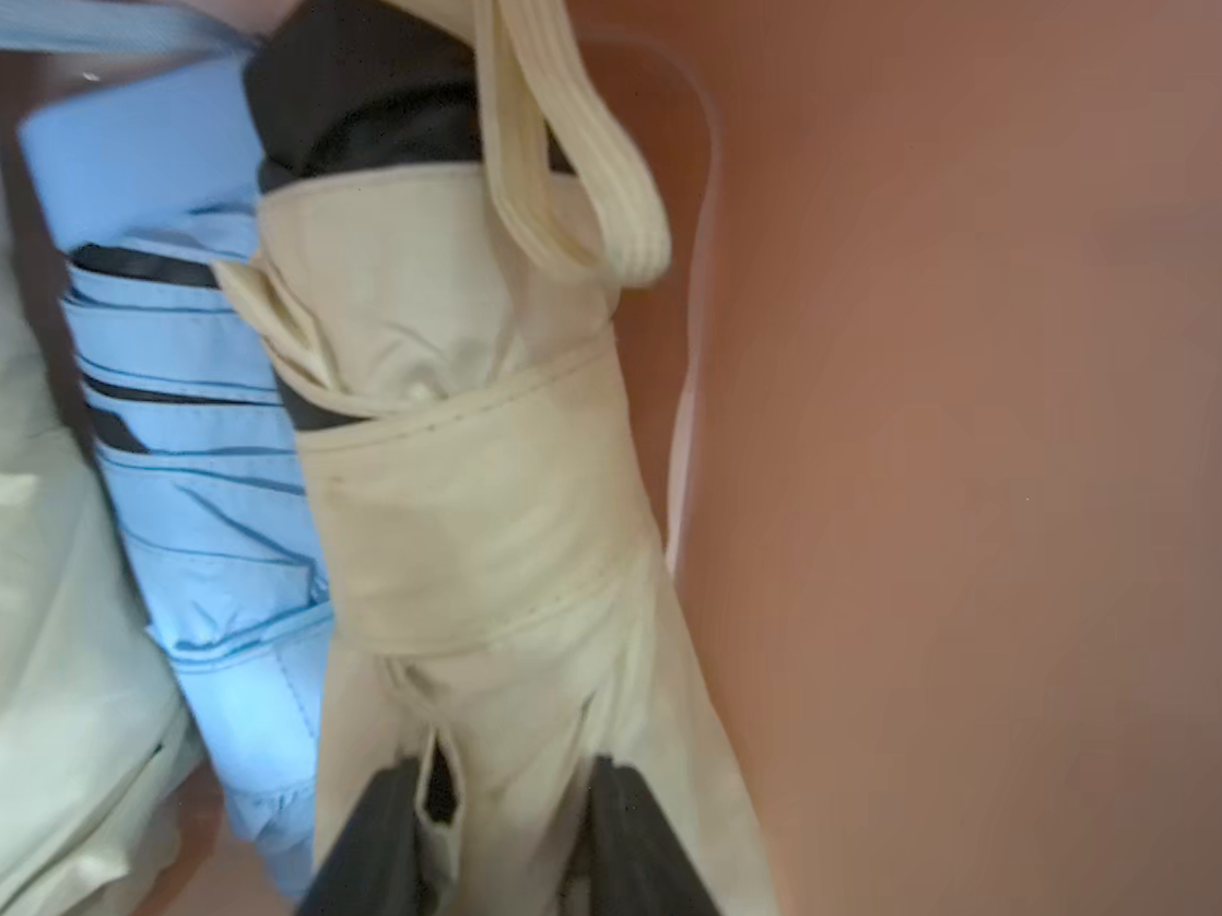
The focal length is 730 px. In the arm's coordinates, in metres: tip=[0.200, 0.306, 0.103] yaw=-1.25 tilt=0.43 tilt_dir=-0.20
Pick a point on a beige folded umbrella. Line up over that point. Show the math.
Beige folded umbrella: at (473, 479)
Going straight down, the gripper lands at: (518, 806)
Offset right in the image ≈ -0.006 m
Offset up in the image ≈ 0.041 m
Image right, in the arm's axes = (cos(yaw), sin(yaw)) = (cos(-1.25), sin(-1.25)) = (0.315, -0.949)
Image up, in the arm's axes = (-sin(yaw), cos(yaw)) = (0.949, 0.315)
Move = offset right × image right + offset up × image up = -0.006 × (0.315, -0.949) + 0.041 × (0.949, 0.315) = (0.037, 0.019) m
New position = tip + move = (0.200, 0.306) + (0.037, 0.019) = (0.237, 0.325) m
Length of the move = √(0.037² + 0.019²) = 0.042 m
Lined up to begin with (within 0.02 m)? 0.042 ≥ 0.02, so no
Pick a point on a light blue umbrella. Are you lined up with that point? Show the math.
Light blue umbrella: at (208, 479)
Going straight down, the gripper lands at: (518, 806)
Offset right in the image ≈ -0.045 m
Offset up in the image ≈ 0.032 m
Image right, in the arm's axes = (cos(yaw), sin(yaw)) = (cos(-1.25), sin(-1.25)) = (0.315, -0.949)
Image up, in the arm's axes = (-sin(yaw), cos(yaw)) = (0.949, 0.315)
Move = offset right × image right + offset up × image up = -0.045 × (0.315, -0.949) + 0.032 × (0.949, 0.315) = (0.016, 0.053) m
New position = tip + move = (0.200, 0.306) + (0.016, 0.053) = (0.216, 0.359) m
Length of the move = √(0.016² + 0.053²) = 0.055 m
Lined up (within 0.02 m)? 0.055 ≥ 0.02, so no
